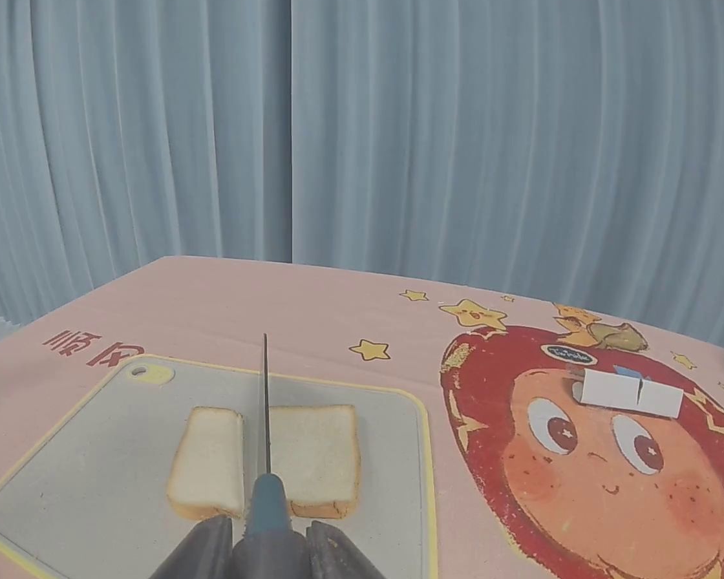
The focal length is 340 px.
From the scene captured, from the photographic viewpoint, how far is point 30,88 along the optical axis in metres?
0.90

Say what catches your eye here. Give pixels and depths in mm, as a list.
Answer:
- knife (266, 398): 218 mm
- cutting board (78, 492): 118 mm

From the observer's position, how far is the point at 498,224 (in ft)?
2.85

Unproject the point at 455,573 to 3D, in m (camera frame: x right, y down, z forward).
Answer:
(0.052, 0.128, 0.126)

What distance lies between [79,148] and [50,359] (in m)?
1.29

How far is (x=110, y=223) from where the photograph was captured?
1.10 metres

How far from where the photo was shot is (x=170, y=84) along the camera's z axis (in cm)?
88.7

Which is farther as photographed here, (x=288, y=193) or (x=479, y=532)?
(x=288, y=193)

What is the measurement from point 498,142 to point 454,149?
111 millimetres

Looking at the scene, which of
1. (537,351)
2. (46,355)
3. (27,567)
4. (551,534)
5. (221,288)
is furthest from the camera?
(221,288)

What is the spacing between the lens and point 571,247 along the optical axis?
84.3cm

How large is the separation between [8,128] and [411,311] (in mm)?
1939

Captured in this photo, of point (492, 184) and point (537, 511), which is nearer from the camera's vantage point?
point (537, 511)

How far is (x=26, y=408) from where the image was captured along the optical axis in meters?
0.16

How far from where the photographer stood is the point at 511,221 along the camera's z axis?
33.84 inches

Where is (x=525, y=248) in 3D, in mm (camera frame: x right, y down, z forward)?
(423, -114, 872)

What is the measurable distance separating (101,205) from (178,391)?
130.0 cm

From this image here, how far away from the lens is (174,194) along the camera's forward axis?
1015 millimetres
